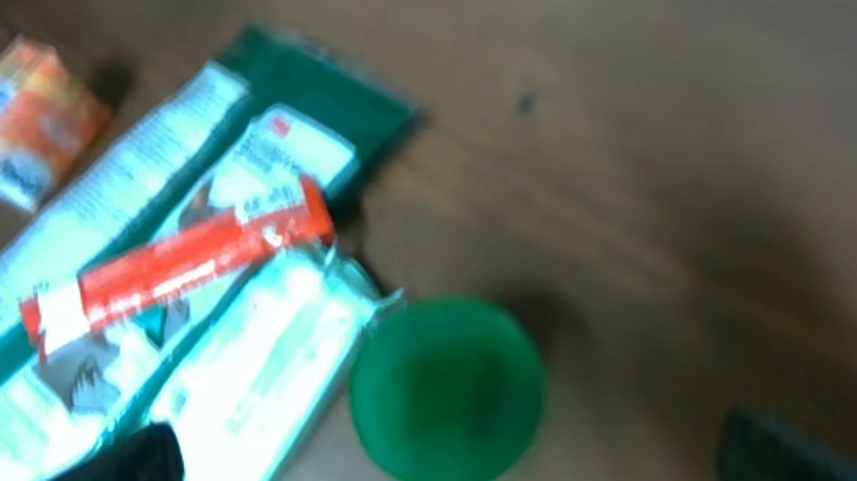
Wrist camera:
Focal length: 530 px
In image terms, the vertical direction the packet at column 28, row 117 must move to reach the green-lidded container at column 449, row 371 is down.
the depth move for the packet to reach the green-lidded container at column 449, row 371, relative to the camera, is closer
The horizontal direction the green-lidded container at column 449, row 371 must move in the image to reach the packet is left.
